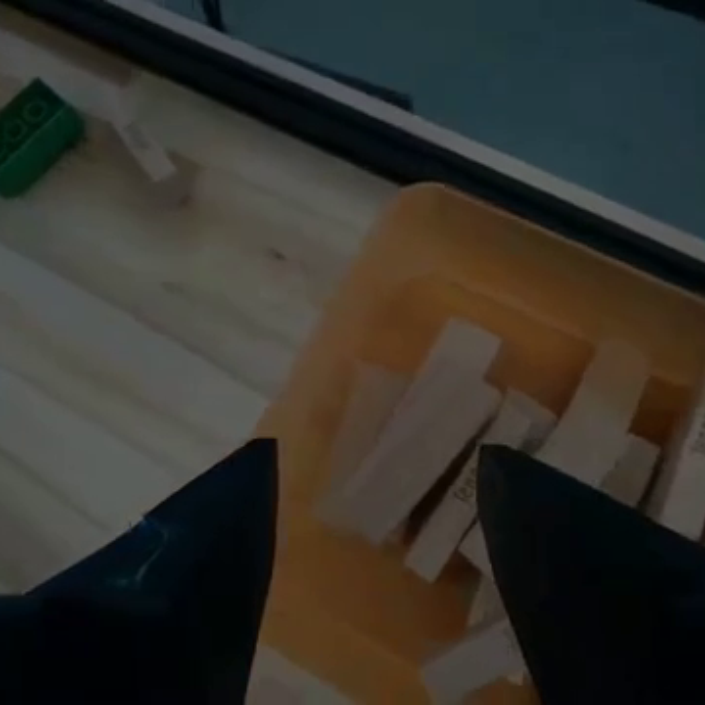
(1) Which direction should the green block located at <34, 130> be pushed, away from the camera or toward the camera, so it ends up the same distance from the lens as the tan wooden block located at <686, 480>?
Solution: toward the camera
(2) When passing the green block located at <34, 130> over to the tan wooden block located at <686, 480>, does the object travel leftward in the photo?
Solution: no
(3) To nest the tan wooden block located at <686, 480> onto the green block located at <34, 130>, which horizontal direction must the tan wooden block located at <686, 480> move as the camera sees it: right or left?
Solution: left
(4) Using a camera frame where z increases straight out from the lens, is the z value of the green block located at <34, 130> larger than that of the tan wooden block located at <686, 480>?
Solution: yes
